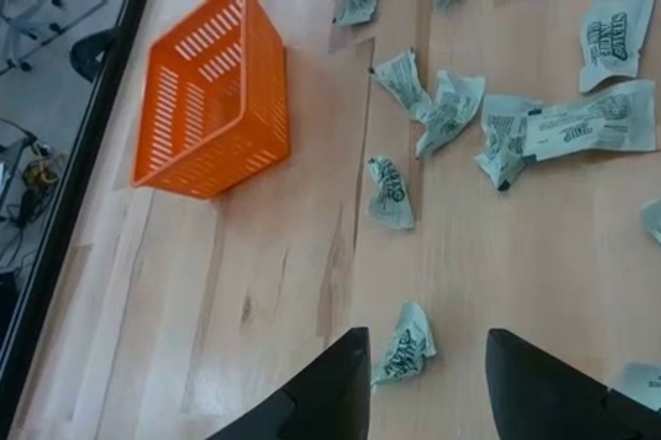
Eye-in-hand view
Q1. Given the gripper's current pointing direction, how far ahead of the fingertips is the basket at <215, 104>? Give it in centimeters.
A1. About 34.1 cm, forward only.

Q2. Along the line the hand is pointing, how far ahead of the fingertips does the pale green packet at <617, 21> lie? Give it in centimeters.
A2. The pale green packet at <617, 21>: 16.8 cm.

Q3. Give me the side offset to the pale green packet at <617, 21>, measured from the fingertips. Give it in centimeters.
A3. It comes to 10.6 cm right.

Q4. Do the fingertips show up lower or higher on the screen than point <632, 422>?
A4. The fingertips are higher in the photo.

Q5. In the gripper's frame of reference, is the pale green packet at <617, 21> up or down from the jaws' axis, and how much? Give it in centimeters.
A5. Estimate: 9.1 cm up.

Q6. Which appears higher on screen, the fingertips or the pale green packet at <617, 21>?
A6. The pale green packet at <617, 21> is higher in the photo.

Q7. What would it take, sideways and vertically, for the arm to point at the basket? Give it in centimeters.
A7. Shift 16.2 cm left and 4.9 cm up.

